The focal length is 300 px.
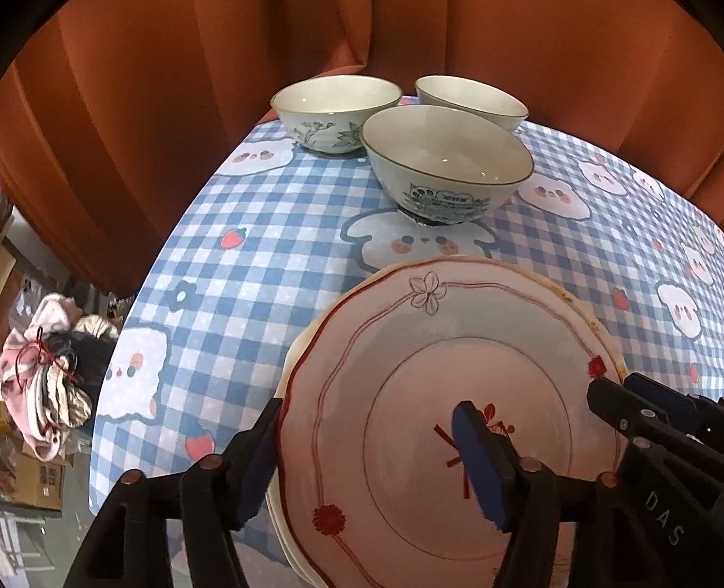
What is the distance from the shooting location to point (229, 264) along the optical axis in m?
0.218

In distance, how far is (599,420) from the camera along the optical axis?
0.346 ft

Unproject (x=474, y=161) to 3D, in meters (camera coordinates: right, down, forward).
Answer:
(0.093, -0.113, 0.221)

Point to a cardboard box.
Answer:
[42, 481]

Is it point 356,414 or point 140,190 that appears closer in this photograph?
point 356,414

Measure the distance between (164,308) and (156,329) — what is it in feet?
0.059

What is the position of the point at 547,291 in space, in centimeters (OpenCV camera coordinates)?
(9.7, -0.4, 13.6)

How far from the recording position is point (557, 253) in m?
0.225

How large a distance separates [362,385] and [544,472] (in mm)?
79

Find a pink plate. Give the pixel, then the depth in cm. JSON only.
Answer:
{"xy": [465, 355], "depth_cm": 13.9}

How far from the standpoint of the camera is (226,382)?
16.9 cm

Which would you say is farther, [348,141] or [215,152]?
[215,152]

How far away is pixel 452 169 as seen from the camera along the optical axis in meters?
0.226

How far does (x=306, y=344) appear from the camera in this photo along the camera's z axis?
0.387 feet

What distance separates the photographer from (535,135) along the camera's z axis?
14.06 inches

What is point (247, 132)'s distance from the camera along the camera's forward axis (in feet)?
1.357

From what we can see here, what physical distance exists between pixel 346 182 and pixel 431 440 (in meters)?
0.230

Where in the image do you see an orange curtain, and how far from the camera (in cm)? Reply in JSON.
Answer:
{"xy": [173, 108], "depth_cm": 35.2}

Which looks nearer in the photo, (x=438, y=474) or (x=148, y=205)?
(x=438, y=474)

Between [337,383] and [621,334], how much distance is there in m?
0.240
